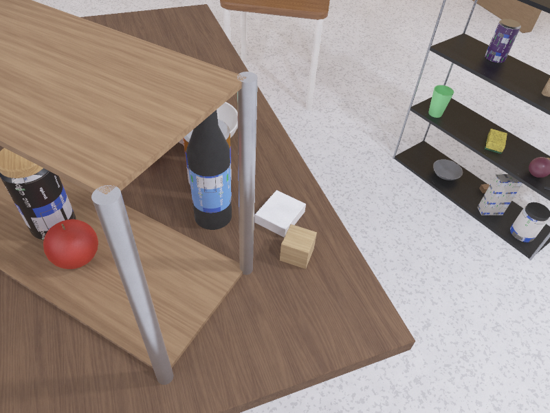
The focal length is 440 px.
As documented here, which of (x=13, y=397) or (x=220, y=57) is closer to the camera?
(x=13, y=397)

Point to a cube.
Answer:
(298,246)

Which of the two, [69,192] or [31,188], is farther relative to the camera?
[69,192]

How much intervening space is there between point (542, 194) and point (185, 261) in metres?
1.245

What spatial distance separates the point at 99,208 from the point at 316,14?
1655mm

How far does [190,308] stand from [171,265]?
78 millimetres

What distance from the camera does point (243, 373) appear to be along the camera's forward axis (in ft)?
1.795

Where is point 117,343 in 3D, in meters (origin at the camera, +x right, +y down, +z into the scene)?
(-0.197, 0.172, 0.558)

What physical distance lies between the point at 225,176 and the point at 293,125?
1.414 meters

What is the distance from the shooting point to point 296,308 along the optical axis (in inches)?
24.10

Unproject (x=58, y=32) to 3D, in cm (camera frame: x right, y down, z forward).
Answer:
(-22.4, -18.0, 46.1)

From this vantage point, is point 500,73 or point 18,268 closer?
point 18,268

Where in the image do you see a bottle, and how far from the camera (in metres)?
(210, 174), 0.613 metres

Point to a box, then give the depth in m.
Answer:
(280,213), 0.703 m

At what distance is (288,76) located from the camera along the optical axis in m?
2.283

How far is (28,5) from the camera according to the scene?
1.638 feet

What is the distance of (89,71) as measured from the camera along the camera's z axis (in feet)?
1.359

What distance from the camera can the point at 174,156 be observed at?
0.813 meters

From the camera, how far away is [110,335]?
1.853ft

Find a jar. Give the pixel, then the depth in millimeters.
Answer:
(35, 193), 588 millimeters

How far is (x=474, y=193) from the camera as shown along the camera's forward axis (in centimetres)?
174.3
